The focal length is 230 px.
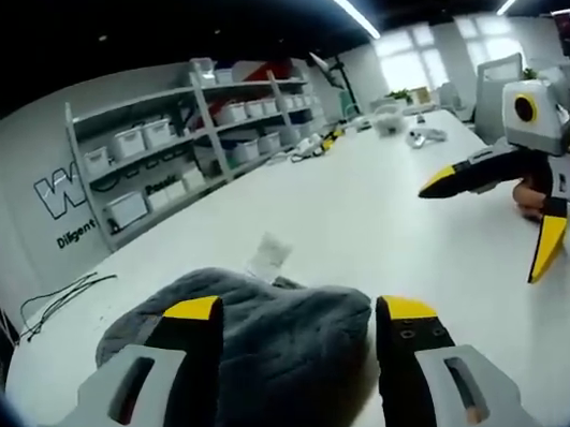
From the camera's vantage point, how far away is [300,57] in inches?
168.32

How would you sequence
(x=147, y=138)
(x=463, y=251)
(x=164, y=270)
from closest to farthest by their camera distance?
(x=463, y=251) → (x=164, y=270) → (x=147, y=138)

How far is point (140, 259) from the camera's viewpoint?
0.550 m

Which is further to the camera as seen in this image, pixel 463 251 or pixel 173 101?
pixel 173 101

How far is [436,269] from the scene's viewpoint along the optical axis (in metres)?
0.172

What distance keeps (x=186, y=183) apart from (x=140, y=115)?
40.50 inches

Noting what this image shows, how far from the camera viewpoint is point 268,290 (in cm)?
16.5

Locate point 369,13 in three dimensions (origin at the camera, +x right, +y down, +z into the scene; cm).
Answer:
(160.2, -390.0, 290.9)

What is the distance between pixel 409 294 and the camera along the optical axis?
164mm

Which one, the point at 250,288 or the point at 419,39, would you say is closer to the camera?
the point at 250,288

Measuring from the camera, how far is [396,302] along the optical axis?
0.095 meters

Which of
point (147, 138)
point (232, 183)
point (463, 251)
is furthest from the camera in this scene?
point (147, 138)

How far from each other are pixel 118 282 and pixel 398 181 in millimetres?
676

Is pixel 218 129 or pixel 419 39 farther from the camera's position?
pixel 419 39

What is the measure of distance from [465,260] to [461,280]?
0.091 ft

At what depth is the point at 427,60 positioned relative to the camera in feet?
11.153

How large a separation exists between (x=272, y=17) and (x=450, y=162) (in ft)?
12.994

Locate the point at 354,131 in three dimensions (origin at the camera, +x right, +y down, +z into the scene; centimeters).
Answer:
(46.0, -54.2, 138.8)

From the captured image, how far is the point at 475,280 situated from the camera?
0.135 metres

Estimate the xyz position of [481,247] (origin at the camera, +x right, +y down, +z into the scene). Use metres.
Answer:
(0.192, 0.037, 0.160)

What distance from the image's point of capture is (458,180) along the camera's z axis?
178 mm

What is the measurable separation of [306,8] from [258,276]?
426.2cm

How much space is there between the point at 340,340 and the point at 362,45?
5.961 m
